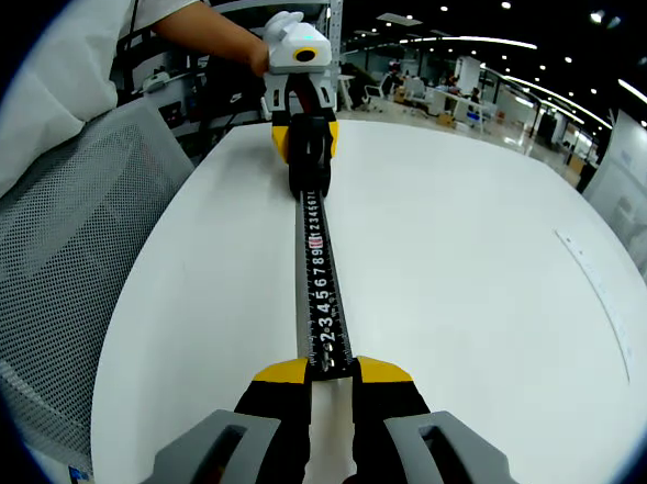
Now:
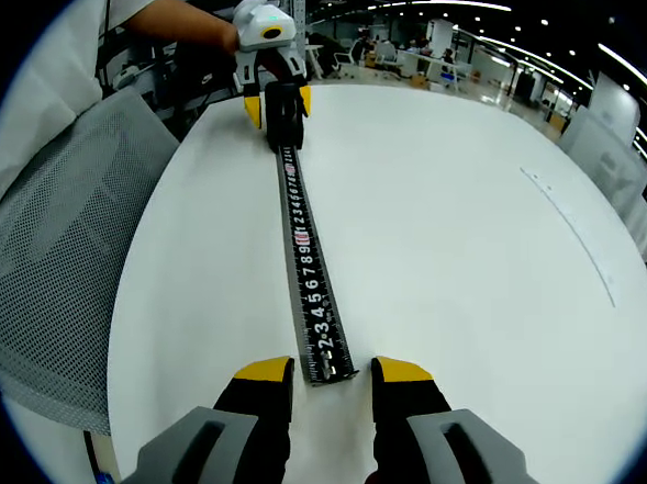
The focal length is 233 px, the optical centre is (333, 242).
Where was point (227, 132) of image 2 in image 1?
[250, 159]
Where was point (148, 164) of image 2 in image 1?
[159, 185]
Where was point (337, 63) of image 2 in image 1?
[367, 95]
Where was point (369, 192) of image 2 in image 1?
[400, 260]
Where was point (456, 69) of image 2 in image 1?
[482, 109]
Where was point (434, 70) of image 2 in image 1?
[460, 110]
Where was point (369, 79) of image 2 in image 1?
[397, 115]
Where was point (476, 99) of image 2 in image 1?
[499, 141]
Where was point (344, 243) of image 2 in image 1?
[366, 325]
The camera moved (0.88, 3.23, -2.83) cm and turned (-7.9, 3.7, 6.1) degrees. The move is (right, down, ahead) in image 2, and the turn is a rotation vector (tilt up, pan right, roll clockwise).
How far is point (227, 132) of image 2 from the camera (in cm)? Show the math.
In image 1: (250, 159)
Lens distortion: too large to triangulate
Estimated depth ≈ 32.7 cm
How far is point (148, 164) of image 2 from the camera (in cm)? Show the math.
In image 1: (159, 185)
Lens distortion: too large to triangulate
Estimated depth ≈ 25.6 cm
